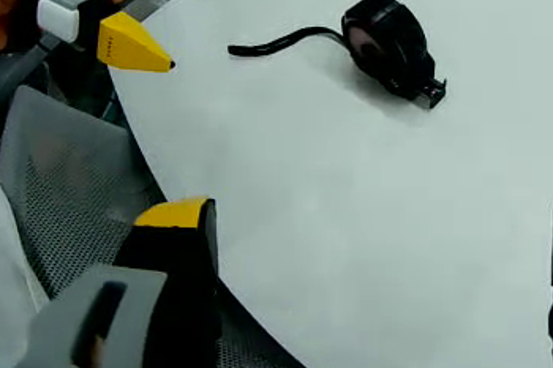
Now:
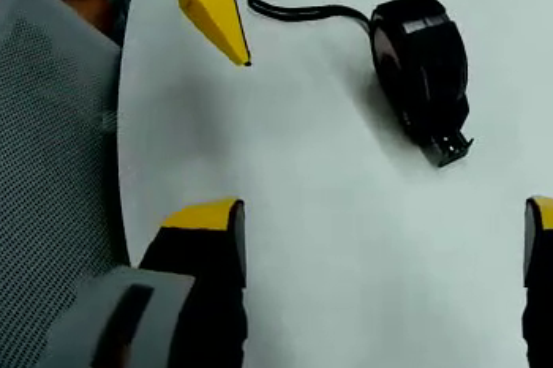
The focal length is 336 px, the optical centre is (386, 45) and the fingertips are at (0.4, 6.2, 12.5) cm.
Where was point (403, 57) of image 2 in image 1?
[380, 40]
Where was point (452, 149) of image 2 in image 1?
[434, 92]
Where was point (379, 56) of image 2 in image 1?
[358, 48]
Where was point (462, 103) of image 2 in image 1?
[427, 59]
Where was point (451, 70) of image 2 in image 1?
[413, 37]
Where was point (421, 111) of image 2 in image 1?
[402, 74]
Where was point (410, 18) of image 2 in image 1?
[373, 11]
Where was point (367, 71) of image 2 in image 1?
[348, 65]
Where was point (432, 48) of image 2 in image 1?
[395, 26]
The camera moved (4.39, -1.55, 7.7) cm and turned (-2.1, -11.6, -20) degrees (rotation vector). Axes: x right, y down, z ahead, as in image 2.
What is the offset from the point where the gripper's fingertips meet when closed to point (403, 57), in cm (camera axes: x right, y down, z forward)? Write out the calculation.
Match in image 1: (380, 40)
Lens distortion: small
Without the rotation = (380, 40) rotated by (2.1, 11.6, 20) degrees = (452, 38)
Shift in x = 452 - 403 = 49 px
Pixels from centre = 452 - 386 = 66 px
Depth = (focal length * move right - pixels from centre * move ahead) / shift = (336 * 4.39 - 66 * 7.7) / 49 = (1475.04 - 508.2) / 49 = 966.84 / 49 = 19.7 cm
Right of the camera = (x - centre x) * depth / focal length = (403 - 386) * 19.7 / 336 = 1.0 cm
Down from the camera = (y - centre y) * depth / focal length = (57 - 45) * 19.7 / 336 = 0.7 cm
Offset = (right, down, depth) - fingertips = (1.0, 0.7, 19.7) - (0.4, 6.2, 12.5) = (0.6, -5.5, 7.2) cm
Between the fingers? no
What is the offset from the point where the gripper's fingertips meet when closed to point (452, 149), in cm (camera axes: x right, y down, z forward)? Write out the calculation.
Match in image 1: (434, 92)
Lens distortion: too large to triangulate
Estimated depth ≈ 22.0 cm
Right of the camera ≈ 4.5 cm
Down from the camera ≈ 7.1 cm
Offset = (right, down, depth) - fingertips = (4.5, 7.1, 22.0) - (0.4, 6.2, 12.5) = (4.1, 0.9, 9.5) cm
Between the fingers? no
